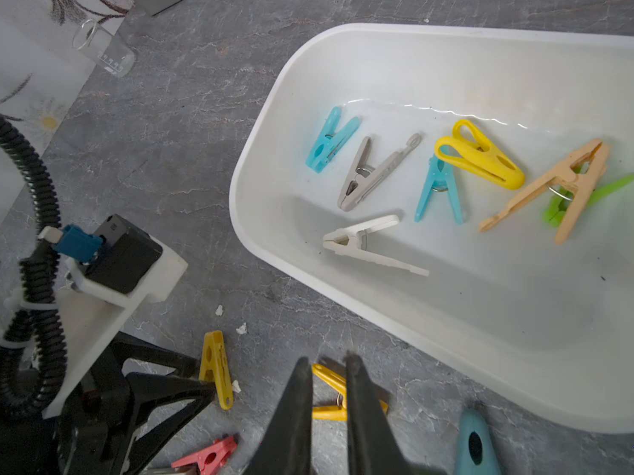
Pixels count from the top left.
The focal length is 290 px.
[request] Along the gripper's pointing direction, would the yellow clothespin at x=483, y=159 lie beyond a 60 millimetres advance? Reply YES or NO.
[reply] YES
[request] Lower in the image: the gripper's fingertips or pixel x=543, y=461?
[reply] pixel x=543, y=461
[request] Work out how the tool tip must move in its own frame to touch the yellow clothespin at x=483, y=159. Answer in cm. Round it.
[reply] 10 centimetres right, 3 centimetres up and 12 centimetres forward
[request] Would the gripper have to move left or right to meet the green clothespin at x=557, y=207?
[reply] right
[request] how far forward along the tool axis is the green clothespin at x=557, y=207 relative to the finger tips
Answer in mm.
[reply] roughly 94 millimetres
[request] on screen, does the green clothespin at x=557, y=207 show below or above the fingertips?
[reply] above
